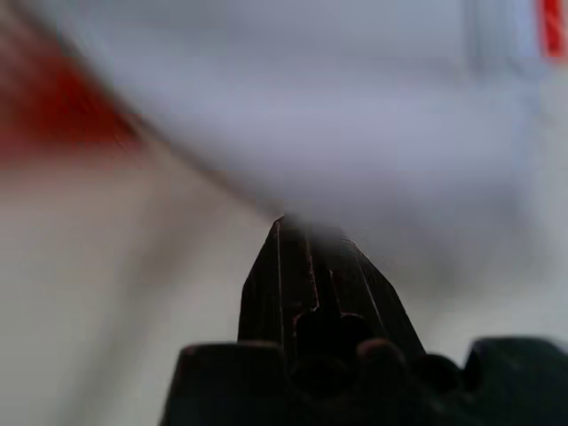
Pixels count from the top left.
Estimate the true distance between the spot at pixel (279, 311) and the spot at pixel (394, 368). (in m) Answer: 0.023 m.
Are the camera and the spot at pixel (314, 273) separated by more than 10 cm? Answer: No.
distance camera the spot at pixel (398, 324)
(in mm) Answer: 63 mm.
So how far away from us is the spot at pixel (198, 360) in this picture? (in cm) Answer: 5.2 cm.
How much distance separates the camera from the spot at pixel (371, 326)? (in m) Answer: 0.065 m.
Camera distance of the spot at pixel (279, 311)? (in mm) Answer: 61 mm.
